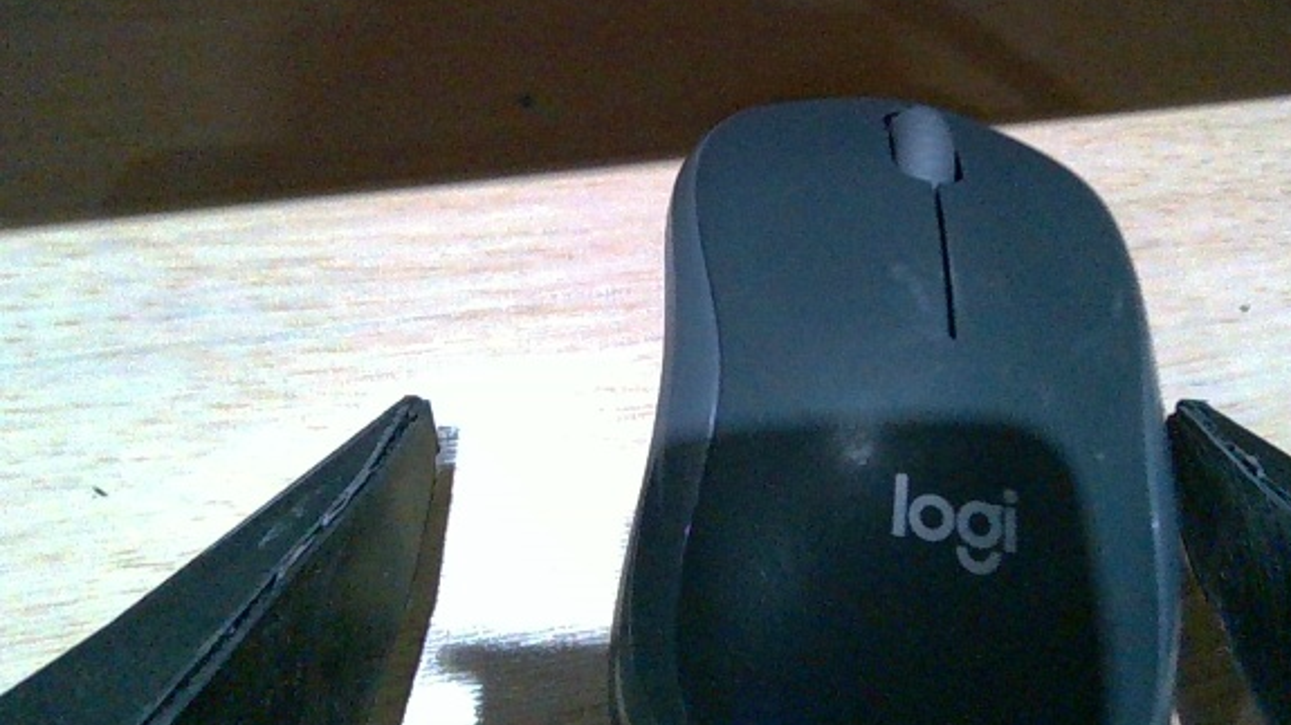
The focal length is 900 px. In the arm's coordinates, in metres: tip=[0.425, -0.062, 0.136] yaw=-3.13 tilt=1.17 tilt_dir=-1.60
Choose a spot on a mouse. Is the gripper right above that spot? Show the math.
Mouse: pixel (899, 450)
Spot straight below the gripper: (789, 433)
Offset right in the picture ≈ 0.009 m
Offset up in the picture ≈ -0.006 m
Picture right, in the arm's axes = (cos(yaw), sin(yaw)) = (cos(-3.13), sin(-3.13)) = (-1.000, -0.012)
Picture up, in the arm's axes = (-sin(yaw), cos(yaw)) = (0.012, -1.000)
Move = offset right * picture right + offset up * picture up = 0.009 * (-1.000, -0.012) + (-0.006) * (0.012, -1.000) = (-0.009, 0.006) m
New position = tip + move = (0.425, -0.062) + (-0.009, 0.006) = (0.416, -0.056) m
Distance to move = sqrt((-0.009)^2 + 0.006^2) = 0.011 m
Lined up (within 0.02 m)? 0.011 < 0.02, so yes
